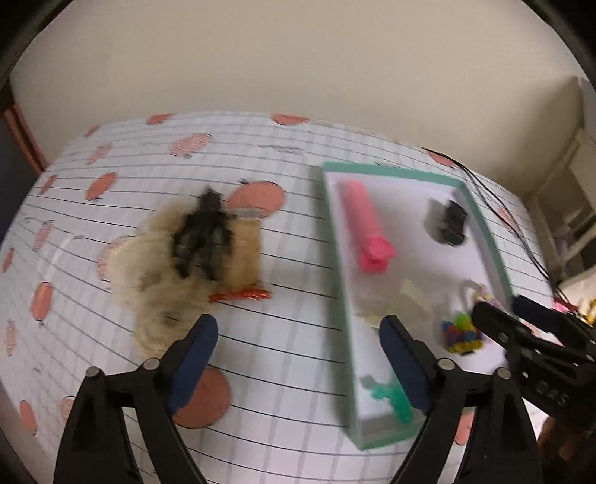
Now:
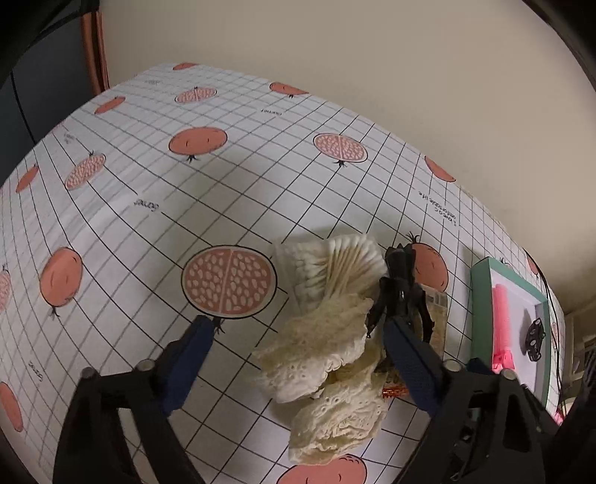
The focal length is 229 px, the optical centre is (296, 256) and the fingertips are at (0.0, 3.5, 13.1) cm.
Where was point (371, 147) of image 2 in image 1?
[217, 131]
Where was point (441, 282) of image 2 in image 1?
[275, 204]
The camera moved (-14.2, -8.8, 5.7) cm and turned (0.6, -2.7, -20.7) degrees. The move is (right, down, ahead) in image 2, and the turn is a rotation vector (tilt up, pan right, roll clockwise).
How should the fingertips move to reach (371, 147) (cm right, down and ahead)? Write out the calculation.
Match in image 1: (217, 131)
Lens distortion: too large to triangulate
Depth ≈ 28.3 cm
Right of the camera ≈ 10.4 cm
Down from the camera ≈ -15.3 cm
Offset = (right, down, depth) − fingertips = (10.4, -15.3, 28.3) − (0.0, 3.5, 13.1) = (10.4, -18.8, 15.2) cm
Is that point where the fingertips would close? no
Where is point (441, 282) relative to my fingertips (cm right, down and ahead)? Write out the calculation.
Match in image 1: (275, 204)
Lens distortion: too large to triangulate
Depth ≈ 20.5 cm
Right of the camera ≈ 15.2 cm
Down from the camera ≈ 2.8 cm
Offset = (right, down, depth) − fingertips = (15.2, 2.8, 20.5) − (0.0, 3.5, 13.1) = (15.2, -0.7, 7.4) cm
Is that point where the fingertips would close? no
